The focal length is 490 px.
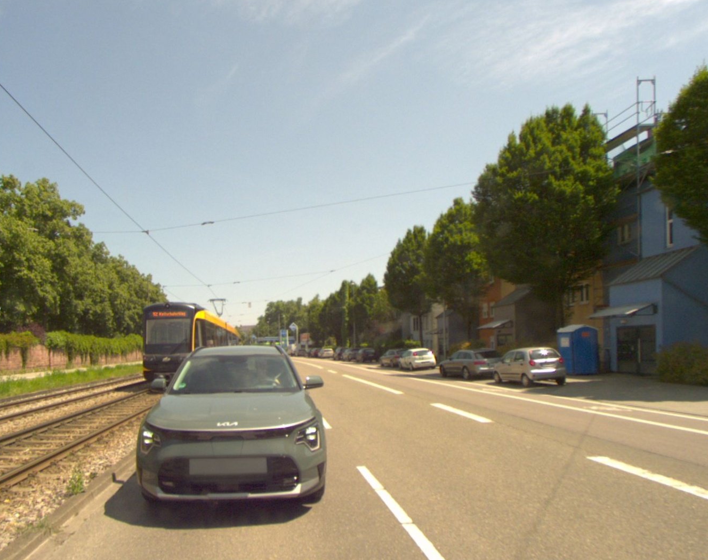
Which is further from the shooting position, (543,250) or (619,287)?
(543,250)

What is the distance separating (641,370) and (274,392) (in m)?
20.6

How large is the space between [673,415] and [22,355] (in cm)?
3188

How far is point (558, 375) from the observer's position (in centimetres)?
1981

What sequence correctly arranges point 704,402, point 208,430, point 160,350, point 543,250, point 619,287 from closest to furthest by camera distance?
point 208,430
point 704,402
point 160,350
point 619,287
point 543,250

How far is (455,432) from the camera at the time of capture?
9031 millimetres

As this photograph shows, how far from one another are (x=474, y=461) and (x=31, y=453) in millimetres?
7265

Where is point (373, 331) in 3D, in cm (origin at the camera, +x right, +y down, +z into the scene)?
(213, 762, 7160)

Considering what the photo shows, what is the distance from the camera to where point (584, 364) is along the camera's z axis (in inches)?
923

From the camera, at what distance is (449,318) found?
43471mm

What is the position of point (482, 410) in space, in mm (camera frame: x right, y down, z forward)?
(2936, 3191, 12120)

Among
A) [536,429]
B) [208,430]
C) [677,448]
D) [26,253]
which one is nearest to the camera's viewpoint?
[208,430]

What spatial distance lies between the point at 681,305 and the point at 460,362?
29.0 ft

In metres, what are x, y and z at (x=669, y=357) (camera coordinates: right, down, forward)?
(10.52, 2.85, 18.96)

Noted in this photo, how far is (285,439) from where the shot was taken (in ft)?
13.1

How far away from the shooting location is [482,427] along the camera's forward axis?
9486 millimetres

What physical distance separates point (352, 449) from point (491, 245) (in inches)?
899

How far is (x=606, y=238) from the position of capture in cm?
2702

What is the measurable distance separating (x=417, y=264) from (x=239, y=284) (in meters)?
21.1

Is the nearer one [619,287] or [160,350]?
[160,350]

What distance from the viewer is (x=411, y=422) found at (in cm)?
1021

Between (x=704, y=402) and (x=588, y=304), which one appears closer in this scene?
(x=704, y=402)

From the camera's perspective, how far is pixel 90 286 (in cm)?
4310
